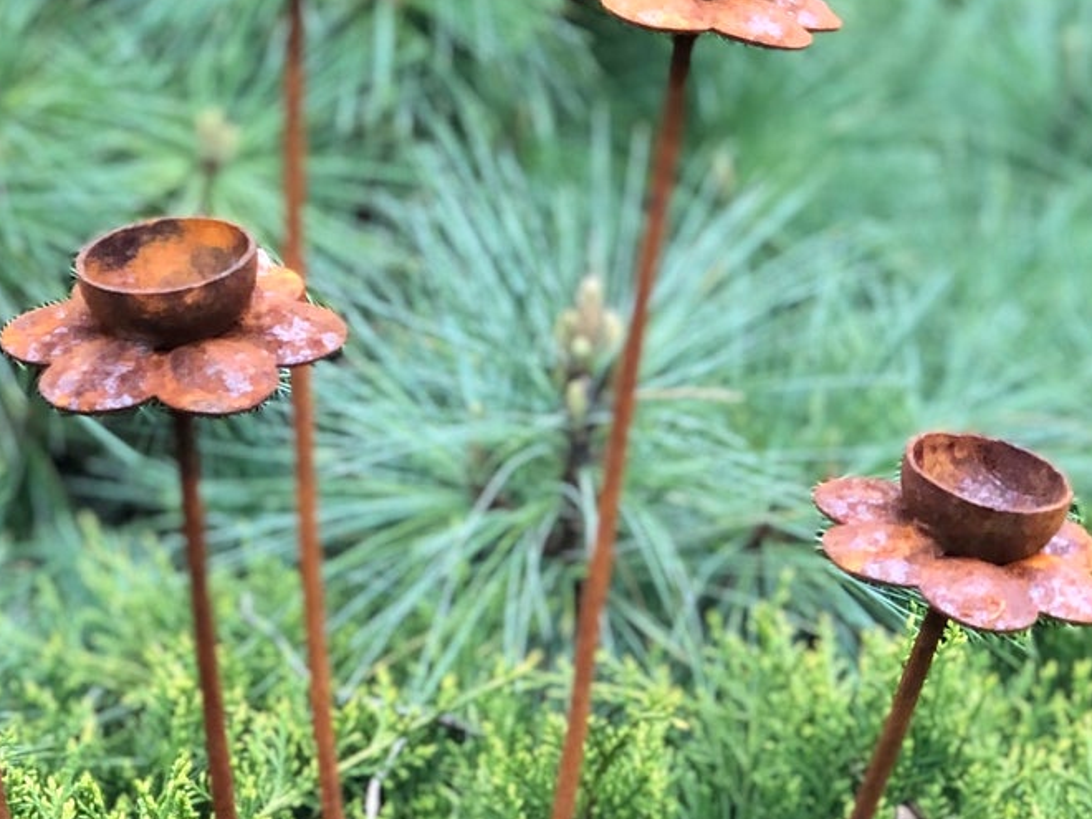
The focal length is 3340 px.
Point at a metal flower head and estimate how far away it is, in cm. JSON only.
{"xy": [172, 323], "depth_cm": 86.5}
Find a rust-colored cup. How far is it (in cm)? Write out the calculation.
Pixel: (169, 278)
Edge pixels: (80, 287), (258, 268)
Span in the image = √((258 - 80)² + (287 - 268)²) = 179 px
Physical span ≈ 4.7 cm
Distance = focal length × physical span / span in the image = 3340 × 4.7 / 179 = 87.7 cm
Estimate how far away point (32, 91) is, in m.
1.758
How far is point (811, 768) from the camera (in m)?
1.350
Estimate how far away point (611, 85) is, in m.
1.949
